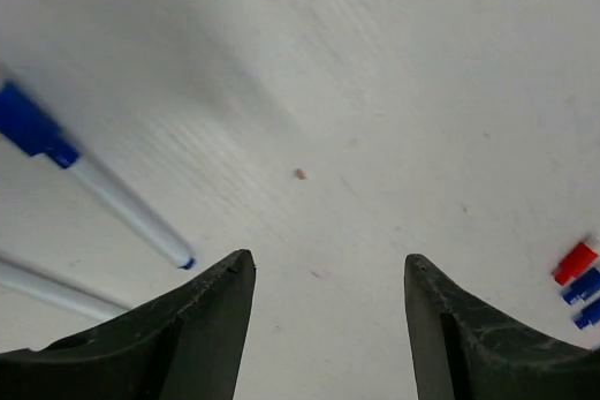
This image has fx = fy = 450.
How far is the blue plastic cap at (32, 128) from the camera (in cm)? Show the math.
Real size: about 1.4 cm
Endpoints: (17, 145), (45, 114)
Apparent size = sqrt((45 - 17)^2 + (145 - 114)^2) = 42 px
Depth = focal length * real size / apparent size = 450 * 1.4 / 42 = 15.0 cm
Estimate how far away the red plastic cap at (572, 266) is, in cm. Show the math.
Real size: about 3.4 cm
Endpoints: (557, 282), (590, 248)
Apparent size = sqrt((590 - 557)^2 + (282 - 248)^2) = 47 px
Depth = focal length * real size / apparent size = 450 * 3.4 / 47 = 32.6 cm
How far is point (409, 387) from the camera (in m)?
0.362
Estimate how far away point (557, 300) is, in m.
0.362
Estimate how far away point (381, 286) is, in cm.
28.0
